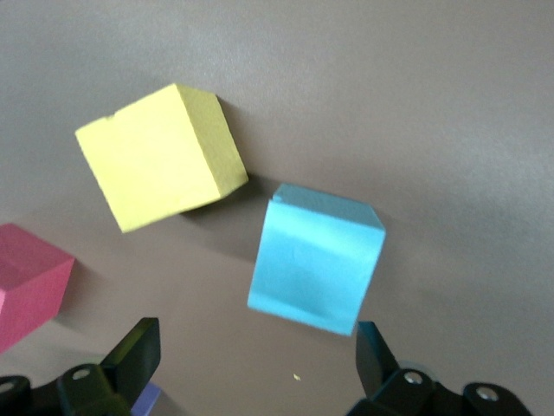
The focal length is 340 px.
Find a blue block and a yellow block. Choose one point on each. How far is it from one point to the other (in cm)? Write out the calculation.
Blue block: pixel (322, 238), depth ≈ 16.8 cm
Yellow block: pixel (162, 158), depth ≈ 17.0 cm
Difference in the image plane ≈ 9.1 cm
Depth difference = 17.0 − 16.8 = 0.2 cm
Straight-line distance = √(difference in the image plane² + depth difference²) = √(9.1² + 0.2²) = 9.1 cm
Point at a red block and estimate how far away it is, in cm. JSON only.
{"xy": [35, 269], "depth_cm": 23.3}
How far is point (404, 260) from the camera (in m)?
0.225
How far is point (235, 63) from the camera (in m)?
0.210
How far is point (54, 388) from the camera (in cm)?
10.4
